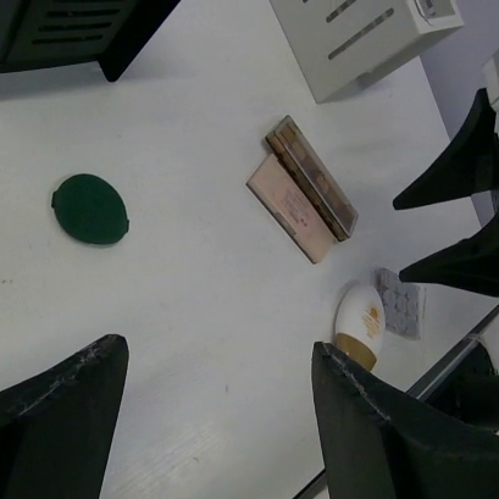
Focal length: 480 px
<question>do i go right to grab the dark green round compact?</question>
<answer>Nope.</answer>
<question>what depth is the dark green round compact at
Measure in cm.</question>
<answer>Looks like 33.0cm.</answer>
